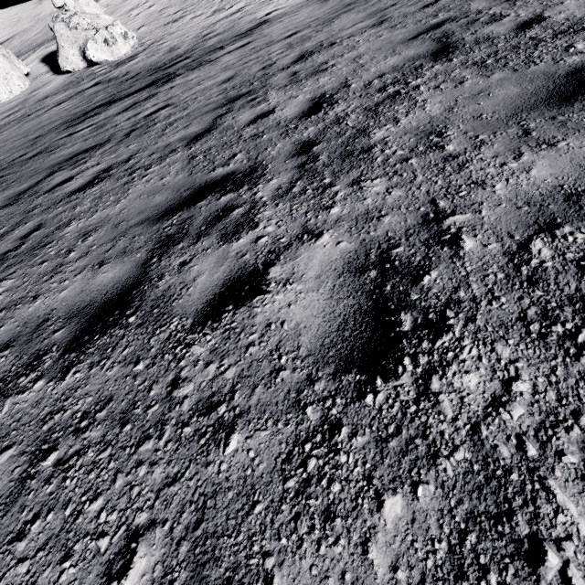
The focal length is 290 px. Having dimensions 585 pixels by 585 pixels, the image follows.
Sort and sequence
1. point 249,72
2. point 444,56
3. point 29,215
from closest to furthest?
point 444,56 → point 29,215 → point 249,72

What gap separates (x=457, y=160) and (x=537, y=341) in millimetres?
1779

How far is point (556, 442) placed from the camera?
108 centimetres

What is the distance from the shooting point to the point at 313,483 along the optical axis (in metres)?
1.20

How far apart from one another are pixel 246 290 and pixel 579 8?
20.0 feet

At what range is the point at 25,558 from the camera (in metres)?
1.31

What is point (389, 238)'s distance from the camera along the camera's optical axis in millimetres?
2057

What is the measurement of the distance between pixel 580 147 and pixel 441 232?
1.30 m

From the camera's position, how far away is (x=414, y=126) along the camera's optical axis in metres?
3.11

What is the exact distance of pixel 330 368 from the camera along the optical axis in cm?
152

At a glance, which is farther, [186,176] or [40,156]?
[40,156]

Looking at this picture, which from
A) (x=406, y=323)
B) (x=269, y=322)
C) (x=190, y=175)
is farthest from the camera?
(x=190, y=175)

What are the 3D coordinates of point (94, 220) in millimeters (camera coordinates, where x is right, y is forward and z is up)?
(-2638, 3898, 956)

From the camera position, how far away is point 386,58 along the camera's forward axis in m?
5.12

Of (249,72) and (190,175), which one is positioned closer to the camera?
(190,175)

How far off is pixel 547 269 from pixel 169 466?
2170mm

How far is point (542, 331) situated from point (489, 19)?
6273mm

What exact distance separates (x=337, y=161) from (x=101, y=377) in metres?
2.83

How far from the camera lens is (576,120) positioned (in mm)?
2371

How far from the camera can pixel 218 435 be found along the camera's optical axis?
1443mm

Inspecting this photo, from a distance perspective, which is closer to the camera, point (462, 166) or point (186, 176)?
point (462, 166)

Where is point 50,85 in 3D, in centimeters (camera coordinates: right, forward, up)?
(-1565, 1894, 1340)

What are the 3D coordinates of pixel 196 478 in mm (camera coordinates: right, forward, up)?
(-437, 1337, -850)
